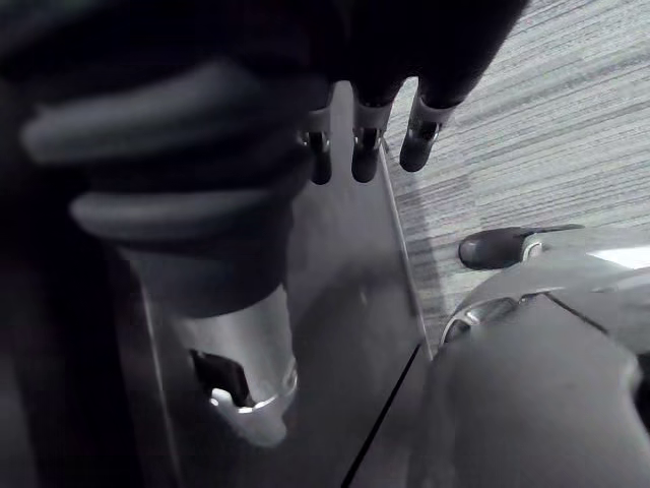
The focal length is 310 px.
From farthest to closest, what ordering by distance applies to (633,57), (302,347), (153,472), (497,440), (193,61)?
(633,57), (302,347), (497,440), (153,472), (193,61)

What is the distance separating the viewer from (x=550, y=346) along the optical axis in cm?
9.0

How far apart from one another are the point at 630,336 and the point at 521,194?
1.610 ft

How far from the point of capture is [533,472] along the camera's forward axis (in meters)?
0.084

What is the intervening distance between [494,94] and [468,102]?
40mm

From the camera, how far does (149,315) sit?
7.4 cm

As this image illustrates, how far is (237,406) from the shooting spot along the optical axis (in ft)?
0.231

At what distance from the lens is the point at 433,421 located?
0.308ft

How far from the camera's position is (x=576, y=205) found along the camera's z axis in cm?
47.6

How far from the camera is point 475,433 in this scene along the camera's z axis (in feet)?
0.272

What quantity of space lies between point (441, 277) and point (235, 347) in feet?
1.838

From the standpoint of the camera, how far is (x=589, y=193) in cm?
46.9

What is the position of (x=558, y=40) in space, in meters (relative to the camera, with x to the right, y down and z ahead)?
(0.390, -0.348, 0.481)

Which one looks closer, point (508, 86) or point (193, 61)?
point (193, 61)

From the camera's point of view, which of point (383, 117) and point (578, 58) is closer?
point (383, 117)

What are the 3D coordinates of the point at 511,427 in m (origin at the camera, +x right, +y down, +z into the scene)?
(0.063, 0.055, 0.097)

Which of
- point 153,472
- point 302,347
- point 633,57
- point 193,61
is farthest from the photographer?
point 633,57

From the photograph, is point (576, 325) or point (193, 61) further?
point (576, 325)

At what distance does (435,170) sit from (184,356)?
1.898 ft

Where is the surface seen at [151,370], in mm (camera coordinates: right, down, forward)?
(-39, 27, 72)

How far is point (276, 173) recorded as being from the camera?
5.3 cm

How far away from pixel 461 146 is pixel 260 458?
0.586 meters

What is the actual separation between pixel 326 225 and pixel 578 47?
0.574 m
